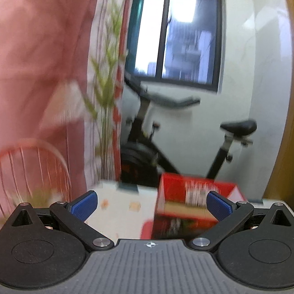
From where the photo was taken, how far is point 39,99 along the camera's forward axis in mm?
323

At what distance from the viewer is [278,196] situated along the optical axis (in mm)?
686

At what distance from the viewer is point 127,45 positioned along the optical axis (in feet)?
4.400

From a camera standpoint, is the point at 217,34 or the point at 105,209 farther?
the point at 217,34

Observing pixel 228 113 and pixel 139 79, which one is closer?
pixel 228 113

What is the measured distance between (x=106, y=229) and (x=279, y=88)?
3.600ft

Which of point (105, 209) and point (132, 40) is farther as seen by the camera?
point (132, 40)

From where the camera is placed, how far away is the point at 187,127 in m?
1.285

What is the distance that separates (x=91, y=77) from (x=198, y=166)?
3.603 feet

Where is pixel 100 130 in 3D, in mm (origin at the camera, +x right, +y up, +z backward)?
(-200, 70, -707)

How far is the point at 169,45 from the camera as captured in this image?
1264mm

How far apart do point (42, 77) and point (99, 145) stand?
43.3cm

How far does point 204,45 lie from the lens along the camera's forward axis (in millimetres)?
1205

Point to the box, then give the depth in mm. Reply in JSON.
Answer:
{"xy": [196, 205], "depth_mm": 628}

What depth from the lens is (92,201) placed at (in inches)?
4.67

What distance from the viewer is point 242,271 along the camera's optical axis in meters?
0.036

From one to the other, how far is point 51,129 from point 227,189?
632mm

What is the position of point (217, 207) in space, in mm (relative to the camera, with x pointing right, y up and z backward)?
(50, -43, -107)
